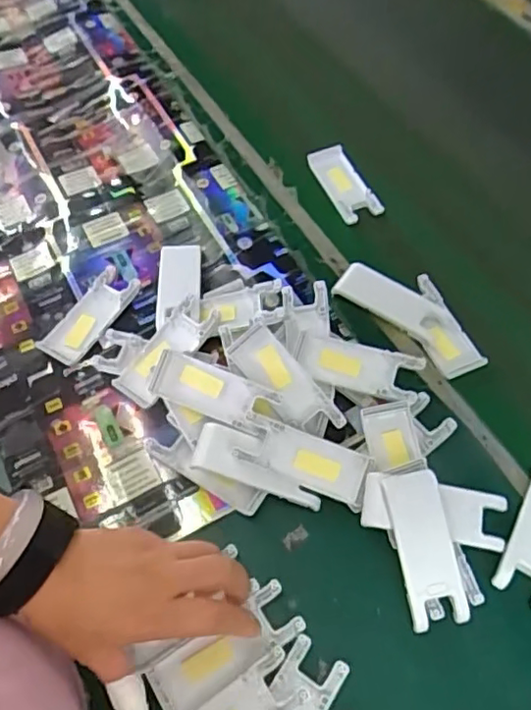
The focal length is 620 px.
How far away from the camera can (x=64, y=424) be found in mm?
525

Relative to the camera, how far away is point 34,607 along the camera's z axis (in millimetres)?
360

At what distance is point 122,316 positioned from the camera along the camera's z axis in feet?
1.914

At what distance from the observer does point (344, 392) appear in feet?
1.679

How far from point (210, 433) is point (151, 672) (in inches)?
6.69

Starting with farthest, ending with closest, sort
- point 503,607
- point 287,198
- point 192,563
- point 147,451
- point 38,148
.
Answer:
point 38,148 → point 287,198 → point 147,451 → point 503,607 → point 192,563

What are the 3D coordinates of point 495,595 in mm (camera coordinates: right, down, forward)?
(161, 169, 432)

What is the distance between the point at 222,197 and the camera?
64.8 centimetres

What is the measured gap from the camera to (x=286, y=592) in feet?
1.466

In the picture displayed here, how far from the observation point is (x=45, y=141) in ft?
2.383

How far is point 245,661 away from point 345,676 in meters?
0.067

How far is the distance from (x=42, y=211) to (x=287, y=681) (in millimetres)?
519

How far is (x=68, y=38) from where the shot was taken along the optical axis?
0.822m

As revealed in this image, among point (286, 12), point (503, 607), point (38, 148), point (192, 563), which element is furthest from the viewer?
point (286, 12)

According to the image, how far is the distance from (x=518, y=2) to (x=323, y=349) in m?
0.598

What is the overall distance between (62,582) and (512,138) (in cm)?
76.1

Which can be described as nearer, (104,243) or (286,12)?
(104,243)

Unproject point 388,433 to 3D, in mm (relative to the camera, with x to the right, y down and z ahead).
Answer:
(96, 61, 484)

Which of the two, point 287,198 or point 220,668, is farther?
point 287,198

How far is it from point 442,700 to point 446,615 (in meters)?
0.053

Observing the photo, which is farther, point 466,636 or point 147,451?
point 147,451

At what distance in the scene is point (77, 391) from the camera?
1.791 feet

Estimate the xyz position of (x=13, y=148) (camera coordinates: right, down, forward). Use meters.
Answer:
(-0.293, -0.239, 0.722)
